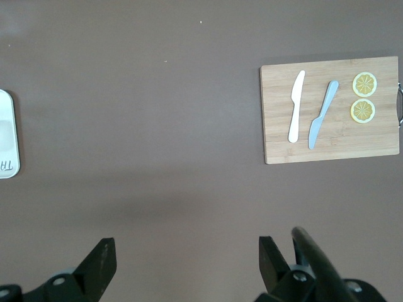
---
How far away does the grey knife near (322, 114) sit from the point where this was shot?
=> 59.1 cm
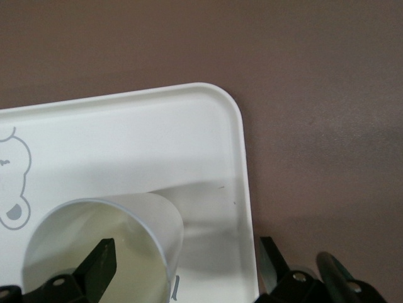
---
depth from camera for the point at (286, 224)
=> 18.7 cm
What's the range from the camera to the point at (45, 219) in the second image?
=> 12.0 cm
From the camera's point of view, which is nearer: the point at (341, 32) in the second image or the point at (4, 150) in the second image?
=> The point at (341, 32) in the second image
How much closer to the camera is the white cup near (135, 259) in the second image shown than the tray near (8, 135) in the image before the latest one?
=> 41.2 cm
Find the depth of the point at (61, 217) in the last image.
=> 13.2 cm
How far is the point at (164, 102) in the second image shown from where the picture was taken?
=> 19.6 cm
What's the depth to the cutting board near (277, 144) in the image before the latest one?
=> 59.6 cm
